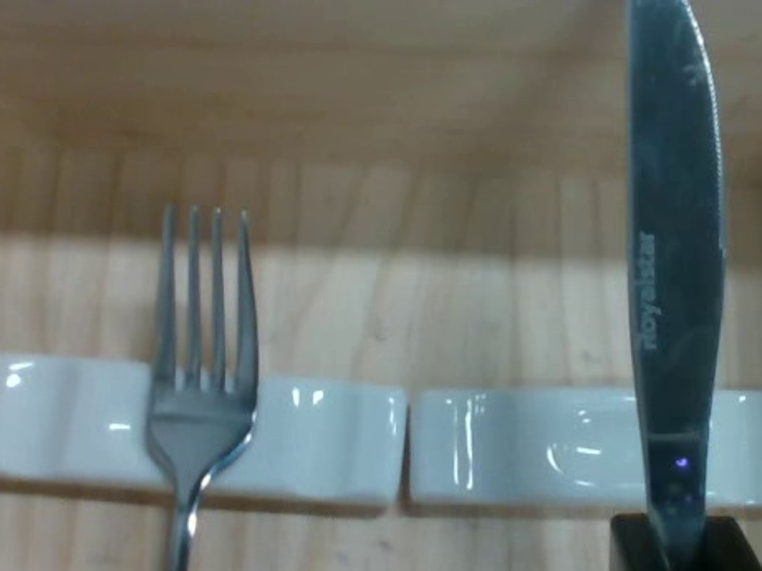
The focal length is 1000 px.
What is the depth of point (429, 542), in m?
0.276
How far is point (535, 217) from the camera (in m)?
0.306
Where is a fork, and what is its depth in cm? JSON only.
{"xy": [194, 422], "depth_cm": 26.4}
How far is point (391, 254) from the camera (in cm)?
29.8
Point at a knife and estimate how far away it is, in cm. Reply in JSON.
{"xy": [675, 275], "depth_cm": 16.8}
